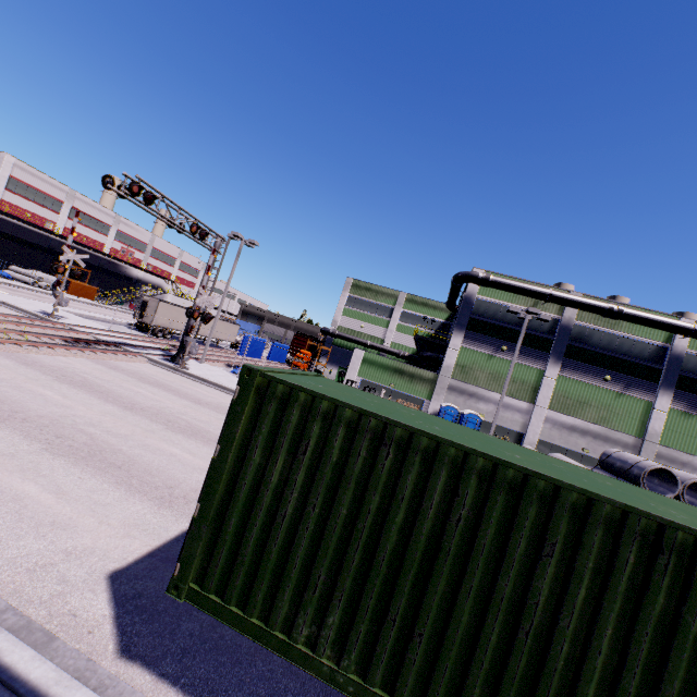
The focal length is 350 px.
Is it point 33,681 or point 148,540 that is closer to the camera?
point 33,681

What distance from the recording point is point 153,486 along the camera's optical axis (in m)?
7.70

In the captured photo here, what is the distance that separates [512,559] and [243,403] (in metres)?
2.77

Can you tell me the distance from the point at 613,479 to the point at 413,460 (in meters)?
3.14

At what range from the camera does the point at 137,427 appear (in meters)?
10.7

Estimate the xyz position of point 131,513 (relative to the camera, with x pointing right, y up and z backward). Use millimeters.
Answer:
(-4067, -3088, -6523)

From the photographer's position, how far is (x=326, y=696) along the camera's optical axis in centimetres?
427

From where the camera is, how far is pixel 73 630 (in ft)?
13.4

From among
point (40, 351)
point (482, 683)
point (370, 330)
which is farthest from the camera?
point (370, 330)

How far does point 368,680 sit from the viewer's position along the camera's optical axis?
9.95 feet

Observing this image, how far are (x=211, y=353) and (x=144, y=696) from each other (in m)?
33.8

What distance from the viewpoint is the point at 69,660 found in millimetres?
3680

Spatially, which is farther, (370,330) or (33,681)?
(370,330)

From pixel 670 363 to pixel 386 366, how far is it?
2208cm

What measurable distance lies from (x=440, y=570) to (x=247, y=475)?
6.45 feet

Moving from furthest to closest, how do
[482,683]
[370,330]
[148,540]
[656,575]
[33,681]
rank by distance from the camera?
[370,330] → [148,540] → [33,681] → [482,683] → [656,575]

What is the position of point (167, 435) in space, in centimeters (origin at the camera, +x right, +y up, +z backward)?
(-565, -270, -1086)

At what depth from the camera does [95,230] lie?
56.8 m

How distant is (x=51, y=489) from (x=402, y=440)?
705cm

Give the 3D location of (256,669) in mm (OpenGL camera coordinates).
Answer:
(-1143, -3983, -4328)

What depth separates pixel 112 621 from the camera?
14.2ft

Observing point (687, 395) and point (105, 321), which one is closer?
point (687, 395)

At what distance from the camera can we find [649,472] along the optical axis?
23.7 metres
